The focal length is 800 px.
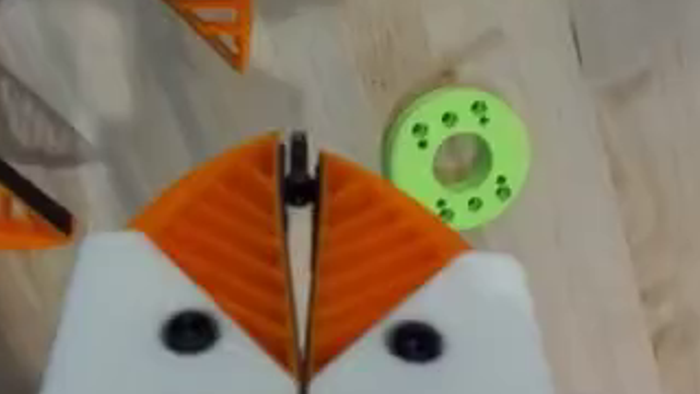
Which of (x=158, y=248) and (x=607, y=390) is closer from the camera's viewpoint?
(x=158, y=248)

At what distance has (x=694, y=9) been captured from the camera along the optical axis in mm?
523

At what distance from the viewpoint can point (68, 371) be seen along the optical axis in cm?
13.1

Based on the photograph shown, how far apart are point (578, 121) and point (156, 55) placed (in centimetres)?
27.0

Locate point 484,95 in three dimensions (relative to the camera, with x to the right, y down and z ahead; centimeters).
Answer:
(7.9, -6.1, 48.1)

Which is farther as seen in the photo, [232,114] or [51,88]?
[232,114]

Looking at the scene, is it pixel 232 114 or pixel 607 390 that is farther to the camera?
pixel 607 390

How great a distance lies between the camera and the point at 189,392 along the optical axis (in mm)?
128

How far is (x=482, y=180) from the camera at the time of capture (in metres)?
0.50

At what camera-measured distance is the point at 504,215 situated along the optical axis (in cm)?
53.1

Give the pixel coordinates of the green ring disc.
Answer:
(460,158)

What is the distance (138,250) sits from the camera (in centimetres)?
15.8

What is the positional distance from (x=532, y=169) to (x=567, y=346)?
0.433ft

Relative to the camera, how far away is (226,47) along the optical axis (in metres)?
0.29

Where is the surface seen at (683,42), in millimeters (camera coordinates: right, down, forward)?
(213, -100, 527)

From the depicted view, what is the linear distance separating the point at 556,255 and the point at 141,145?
28.2 cm

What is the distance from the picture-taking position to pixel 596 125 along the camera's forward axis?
20.82 inches

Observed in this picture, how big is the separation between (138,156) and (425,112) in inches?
6.70
